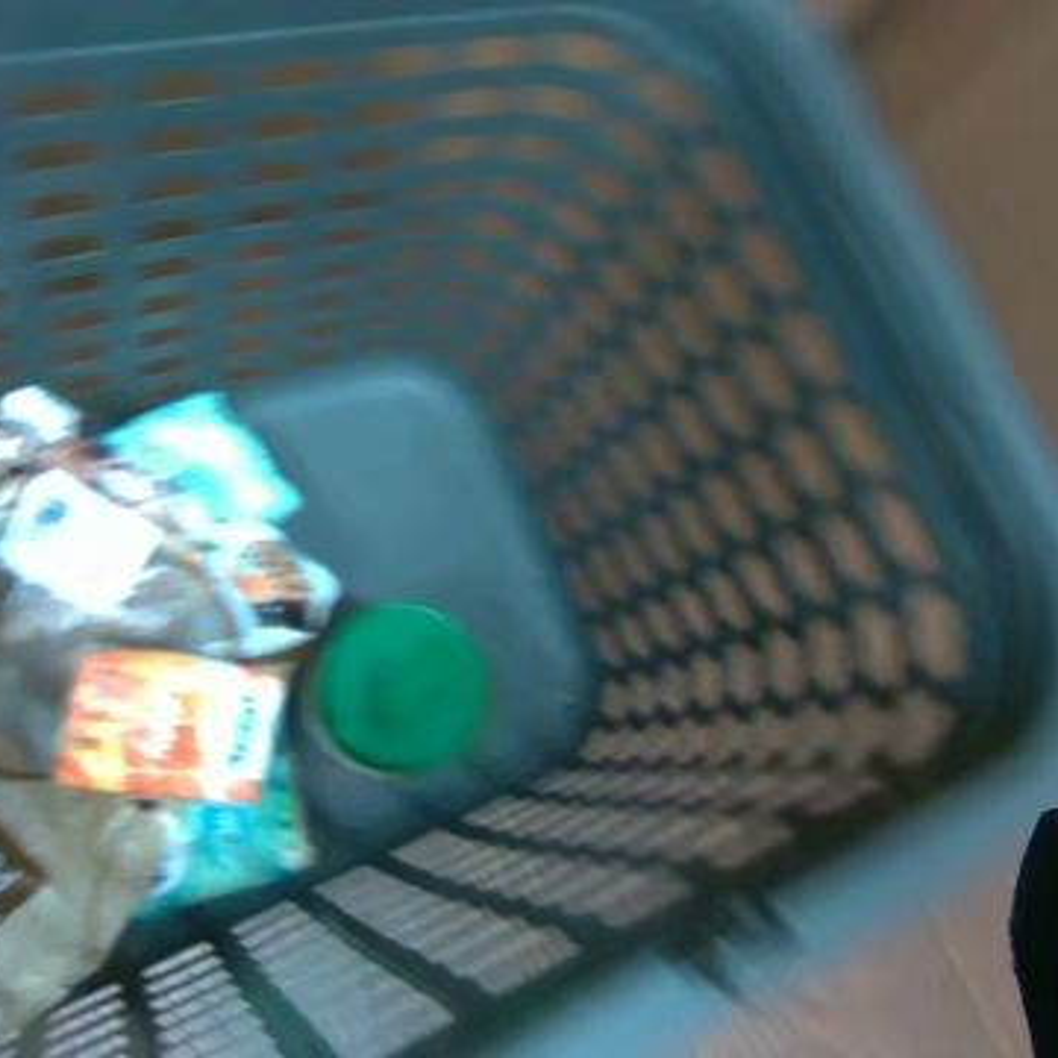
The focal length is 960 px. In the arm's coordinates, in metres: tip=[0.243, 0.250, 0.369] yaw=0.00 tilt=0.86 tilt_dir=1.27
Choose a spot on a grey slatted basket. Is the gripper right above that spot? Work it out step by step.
Grey slatted basket: at (551, 216)
Where the gripper would land: (180, 874)
Error right in the image ≈ 0.110 m
Error up in the image ≈ 0.257 m
Image right, in the arm's axes = (cos(yaw), sin(yaw)) = (cos(0.00), sin(0.00)) = (1.000, 0.000)
Image up, in the arm's axes = (-sin(yaw), cos(yaw)) = (0.000, 1.000)
Move = error right × image right + error up × image up = 0.110 × (1.000, 0.000) + 0.257 × (0.000, 1.000) = (0.110, 0.257) m
Target = tip + move = (0.243, 0.250) + (0.110, 0.257) = (0.353, 0.507) m
Distance to move = √(0.110² + 0.257²) = 0.280 m
Lined up (within 0.02 m)? 0.280 ≥ 0.02, so no
